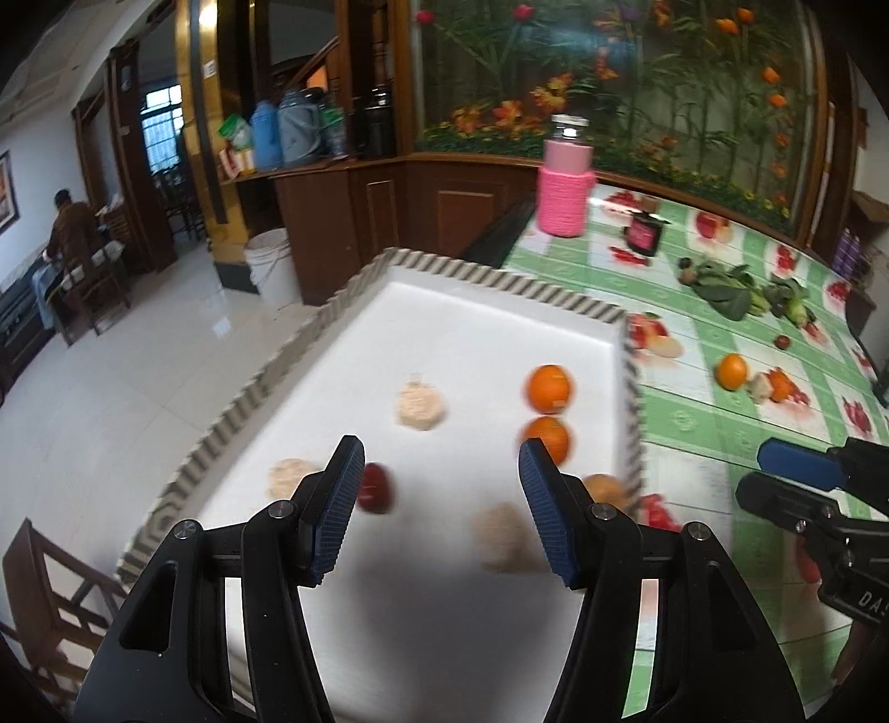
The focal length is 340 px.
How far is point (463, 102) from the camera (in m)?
1.076
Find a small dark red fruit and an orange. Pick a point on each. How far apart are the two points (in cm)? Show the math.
Small dark red fruit: at (375, 493), depth ≈ 16.1 cm
Orange: at (548, 387), depth ≈ 21.0 cm
Offset in the image plane ≈ 11.2 cm
Depth offset = 21.0 - 16.1 = 4.9 cm
Distance = √(offset in the image plane² + depth offset²) = √(11.2² + 4.9²) = 12.2 cm
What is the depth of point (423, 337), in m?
0.270
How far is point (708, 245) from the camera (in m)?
0.471
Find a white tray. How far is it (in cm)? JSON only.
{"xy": [415, 633], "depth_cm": 12.2}
